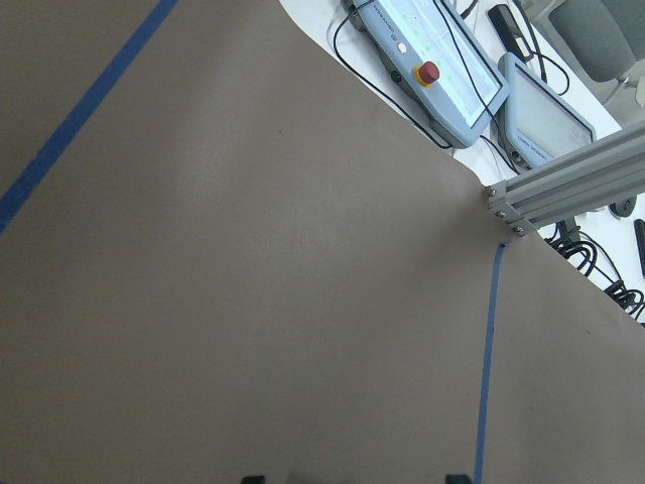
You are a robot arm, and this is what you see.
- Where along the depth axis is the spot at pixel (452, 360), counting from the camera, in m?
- About 0.42 m from the camera.
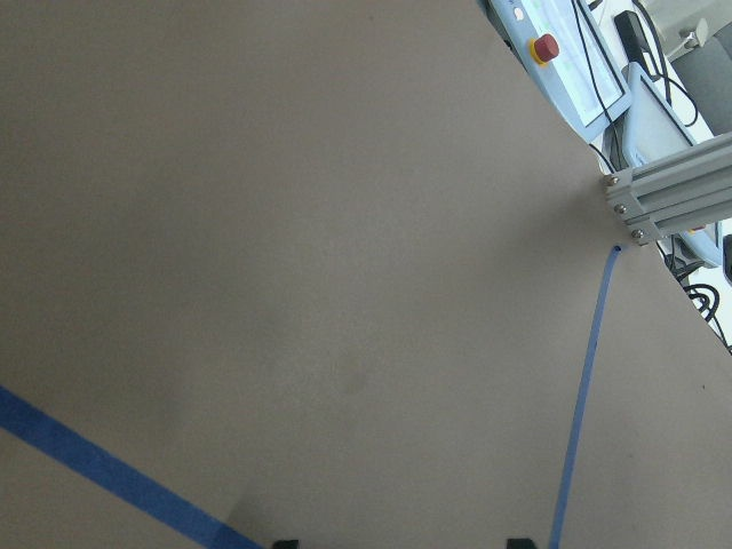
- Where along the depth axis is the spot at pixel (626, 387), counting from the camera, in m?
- About 0.42 m from the camera.
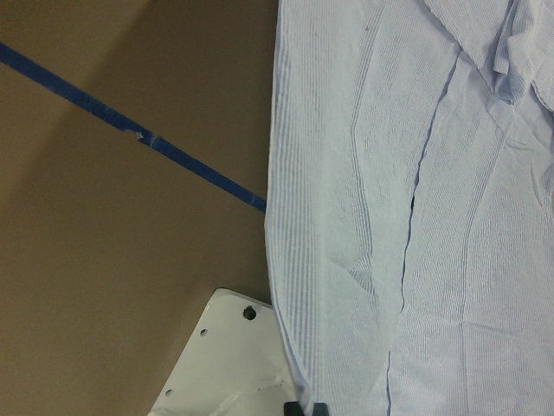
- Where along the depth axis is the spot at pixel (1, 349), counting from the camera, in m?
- About 0.27 m from the camera.
